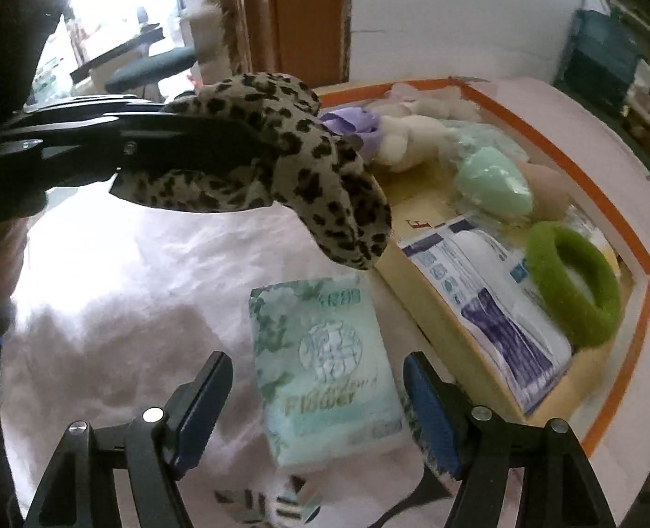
Work out how far the surface at (520, 437) is from the camera's viewpoint.
a. 0.12 meters
b. 0.06 meters
b
Estimate, in the real 3D scene, the distance from the surface at (520, 437) to the surface at (104, 229).
a. 0.27 meters
b. 0.66 meters
c. 0.17 meters
d. 0.42 meters
a
The surface at (485, 242) is how far from the camera?
a. 0.14 meters
b. 0.09 meters
a
Looking at this photo, what's the depth of the surface at (274, 494)?
a. 0.16 meters
b. 0.09 meters
c. 0.27 meters
b
Say the depth of the surface at (224, 421).
a. 0.21 meters
b. 0.11 meters
b
I want to know how far the surface at (550, 201) is from the camera.
a. 0.04 meters
b. 0.15 meters
c. 0.08 meters
d. 0.02 meters
b
Give the 3D distance separating the surface at (485, 242) and the surface at (224, 421).
a. 0.16 meters
b. 0.07 meters
c. 0.03 meters
d. 0.02 meters
a
At what distance from the camera does the surface at (104, 229) appear?
a. 0.69 meters
b. 0.35 meters
c. 0.18 meters
c
